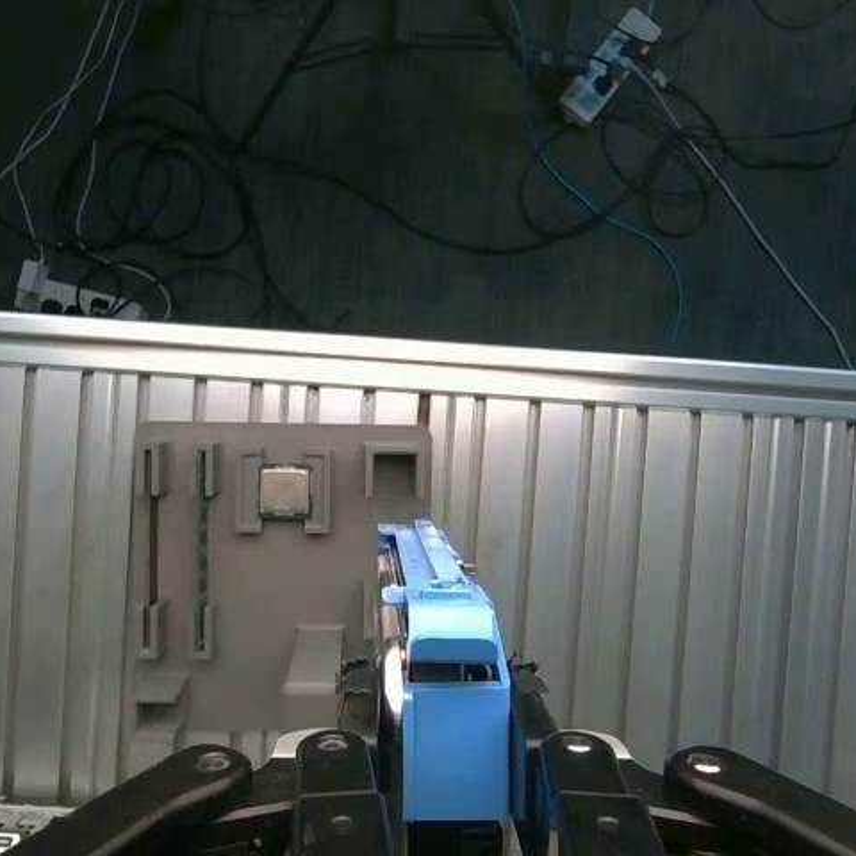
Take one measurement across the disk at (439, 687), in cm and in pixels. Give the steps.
Actual size ~ 2.5 cm
Edges: (380, 687), (510, 687)
Size in pixels = 510 - 380 = 130 px
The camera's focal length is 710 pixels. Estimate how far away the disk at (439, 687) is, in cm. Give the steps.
Depth = focal length * actual size / size in pixels = 710 * 2.5 / 130 = 13.7 cm
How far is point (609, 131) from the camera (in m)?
1.33
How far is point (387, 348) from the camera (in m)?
0.50
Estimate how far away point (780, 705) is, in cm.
51.7
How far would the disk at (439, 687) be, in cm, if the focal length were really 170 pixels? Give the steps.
Depth = focal length * actual size / size in pixels = 170 * 2.5 / 130 = 3.3 cm
